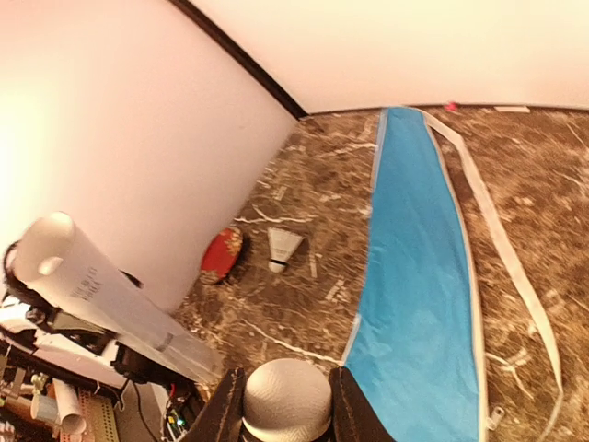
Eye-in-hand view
Check which is nearer my gripper tips — the ribbed white strip seen at <506, 250> or the white shuttlecock seen at <287, 395>.
the white shuttlecock
